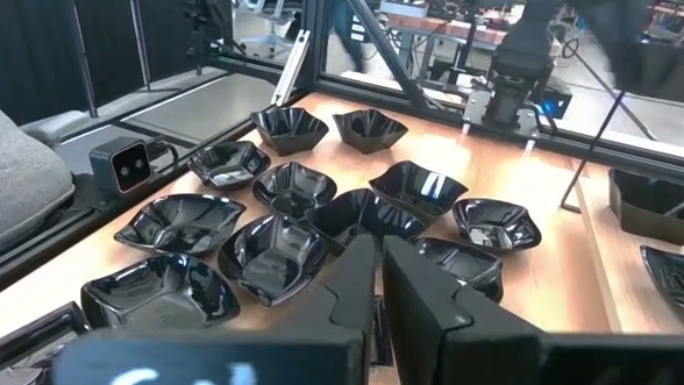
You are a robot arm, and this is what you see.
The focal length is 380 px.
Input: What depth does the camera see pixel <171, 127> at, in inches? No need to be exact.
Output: 89 inches
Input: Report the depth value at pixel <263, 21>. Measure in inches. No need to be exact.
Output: 134 inches
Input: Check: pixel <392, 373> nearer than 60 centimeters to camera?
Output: yes
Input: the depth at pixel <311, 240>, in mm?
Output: 318 millimeters
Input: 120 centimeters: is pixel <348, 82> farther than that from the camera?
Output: no
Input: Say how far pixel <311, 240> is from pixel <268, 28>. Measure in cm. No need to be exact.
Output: 353 centimeters
